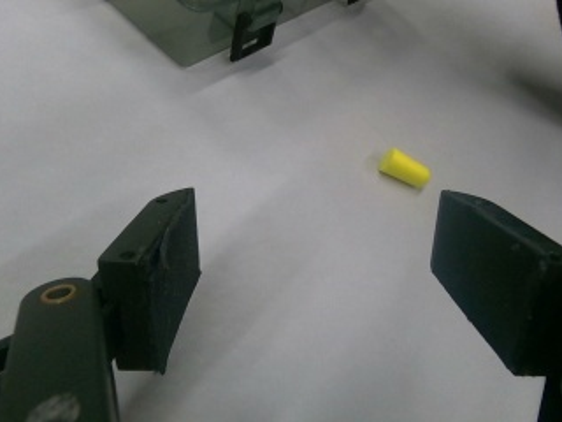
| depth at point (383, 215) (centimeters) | 17.8 |
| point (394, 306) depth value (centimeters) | 15.5 |
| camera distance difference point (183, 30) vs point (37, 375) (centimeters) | 11.5 |
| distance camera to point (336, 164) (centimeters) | 18.3 |
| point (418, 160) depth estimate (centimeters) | 20.6 |
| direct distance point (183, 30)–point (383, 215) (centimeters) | 12.0 |
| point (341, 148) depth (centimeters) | 19.0 |
